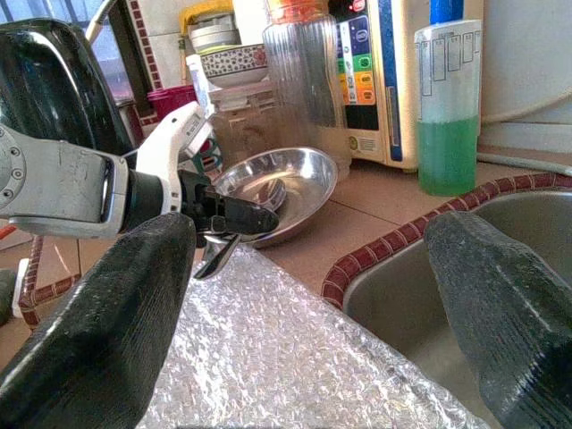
(1) Work out which of the bubble wrap at (295, 365) and point (68, 68) is closer to the camera.
Solution: The bubble wrap at (295, 365).
(2) If I drew a straight line from point (68, 68) to the spoon at (214, 254), how long would it be? In cm, please.
Solution: 28.6 cm.
(3) Tell me the distance from the viewpoint to the spoon at (214, 254). In cm, please.
Solution: 30.2 cm.
(4) Depth of the steel bowl at (290, 194) from the viewer? In cm, please.
Solution: 39.5 cm.
(5) Which has the lower depth value, point (315, 378) or point (31, 30)?
Solution: Point (315, 378).
(6) Camera distance of point (240, 124)? In cm, please.
Solution: 49.7 cm.
